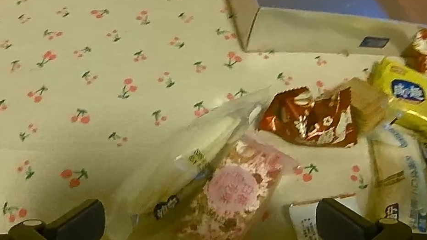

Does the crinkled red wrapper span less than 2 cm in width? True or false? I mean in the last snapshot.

false

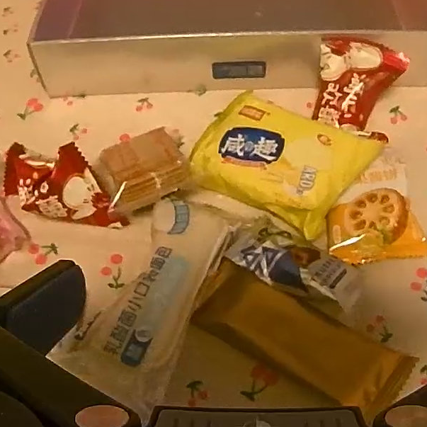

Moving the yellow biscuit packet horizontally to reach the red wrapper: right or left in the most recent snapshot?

left

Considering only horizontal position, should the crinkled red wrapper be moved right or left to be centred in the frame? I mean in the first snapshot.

left

